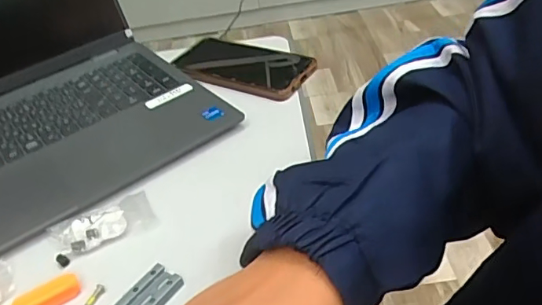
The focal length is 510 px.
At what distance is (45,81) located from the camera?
559mm

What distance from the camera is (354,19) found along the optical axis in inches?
77.57

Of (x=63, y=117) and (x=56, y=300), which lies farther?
(x=63, y=117)

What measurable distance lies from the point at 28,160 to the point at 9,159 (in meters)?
0.030

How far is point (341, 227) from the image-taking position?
0.856ft

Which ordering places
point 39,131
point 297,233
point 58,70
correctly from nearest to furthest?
point 297,233 < point 39,131 < point 58,70

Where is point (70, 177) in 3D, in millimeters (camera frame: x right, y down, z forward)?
(-166, 20, 420)

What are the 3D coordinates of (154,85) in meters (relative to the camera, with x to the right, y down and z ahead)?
(-0.124, -0.071, 0.534)

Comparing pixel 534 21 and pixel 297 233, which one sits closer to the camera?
pixel 297 233

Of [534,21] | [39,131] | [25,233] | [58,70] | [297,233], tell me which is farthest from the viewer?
[58,70]

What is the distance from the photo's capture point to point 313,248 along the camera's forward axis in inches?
9.91

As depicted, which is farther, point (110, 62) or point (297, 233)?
point (110, 62)

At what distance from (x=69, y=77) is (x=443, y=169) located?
429 mm

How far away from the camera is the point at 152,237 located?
0.384m

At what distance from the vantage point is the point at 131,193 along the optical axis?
0.420m

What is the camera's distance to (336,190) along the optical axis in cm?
27.8

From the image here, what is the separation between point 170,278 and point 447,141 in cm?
20.1

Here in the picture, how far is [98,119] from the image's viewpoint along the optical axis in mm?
500

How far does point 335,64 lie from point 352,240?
1483 mm

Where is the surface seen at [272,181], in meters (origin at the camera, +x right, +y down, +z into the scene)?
(0.001, 0.018, 0.317)

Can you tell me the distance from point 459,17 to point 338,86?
476 millimetres

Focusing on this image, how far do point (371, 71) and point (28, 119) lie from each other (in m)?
1.386

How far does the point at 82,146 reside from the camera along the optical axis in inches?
17.95
